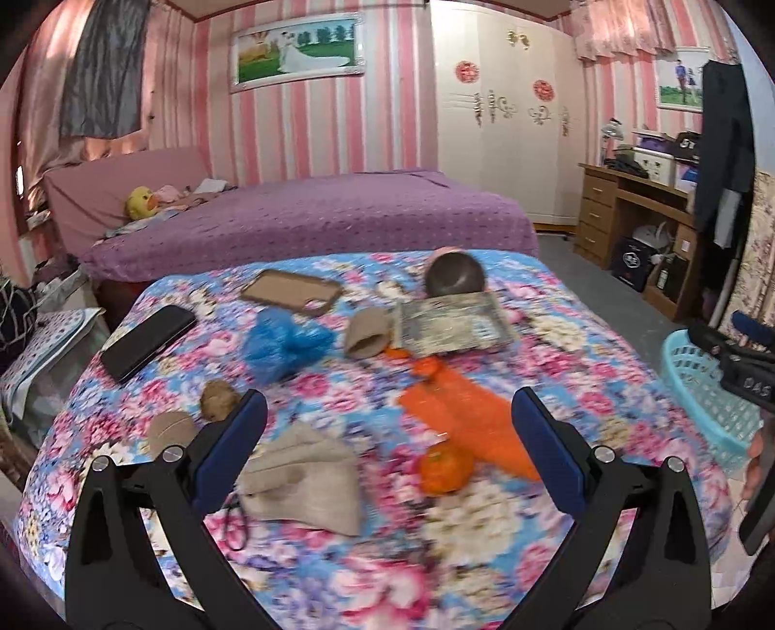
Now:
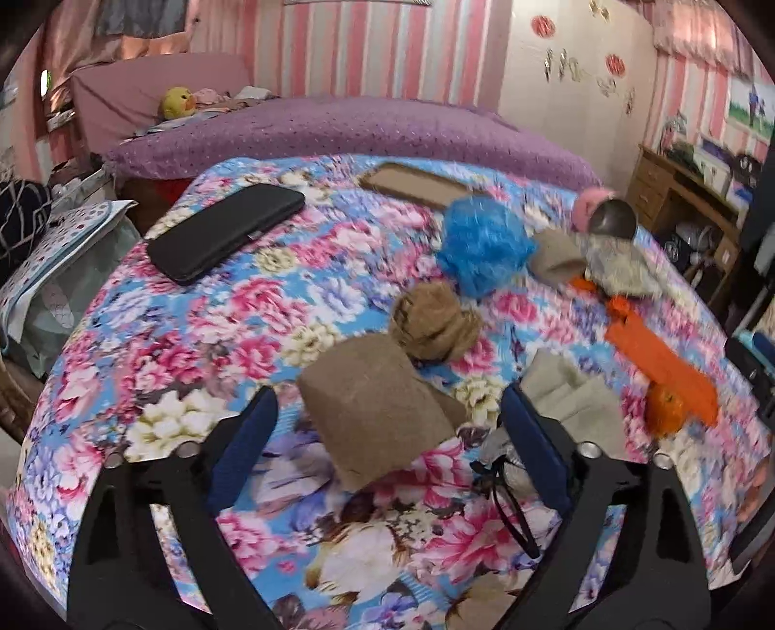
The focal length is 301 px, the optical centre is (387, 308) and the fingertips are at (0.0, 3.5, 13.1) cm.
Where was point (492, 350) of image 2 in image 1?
[275, 421]
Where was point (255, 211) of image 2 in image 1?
[162, 330]
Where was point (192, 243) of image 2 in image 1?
[125, 355]
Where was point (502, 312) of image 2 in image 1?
[297, 391]
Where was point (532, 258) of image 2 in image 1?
[342, 340]
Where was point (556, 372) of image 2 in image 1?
[296, 435]
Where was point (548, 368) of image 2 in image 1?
[289, 434]
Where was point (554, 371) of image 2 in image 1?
[292, 437]
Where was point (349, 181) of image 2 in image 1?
[233, 294]
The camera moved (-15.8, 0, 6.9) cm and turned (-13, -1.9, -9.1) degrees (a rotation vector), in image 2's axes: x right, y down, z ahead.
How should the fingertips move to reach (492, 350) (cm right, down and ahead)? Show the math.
Match in image 1: (275, 421)
Lens distortion: too large to triangulate
Depth by eye ~ 17.1 cm
Right of the camera ~ 6.3 cm
Down from the camera ~ 2.5 cm
From the fingertips = (right, down, depth) - fingertips = (6.3, 2.5, 17.1) - (0.0, 3.5, 13.1) = (6.3, -1.0, 4.0) cm
Would closing now pinch that exact spot? no
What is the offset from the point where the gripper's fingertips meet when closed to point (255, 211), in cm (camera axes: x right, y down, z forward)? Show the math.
Match in image 1: (162, 330)
Lens distortion: too large to triangulate
Depth by eye ~ 24.5 cm
Right of the camera ~ -12.1 cm
Down from the camera ~ -8.9 cm
From the fingertips = (right, down, depth) - fingertips = (-12.1, -8.9, 24.5) - (0.0, 3.5, 13.1) = (-12.1, -12.4, 11.4) cm
Would closing now pinch that exact spot? no
